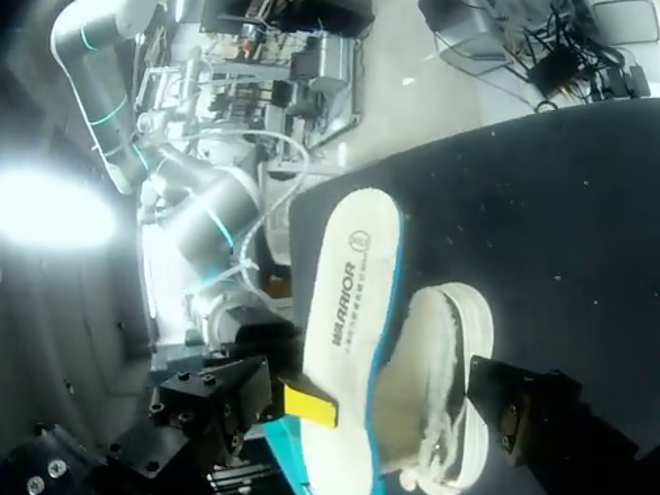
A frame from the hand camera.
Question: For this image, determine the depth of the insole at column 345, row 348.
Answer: 0.156m.

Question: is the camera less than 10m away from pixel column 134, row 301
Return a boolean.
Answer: True

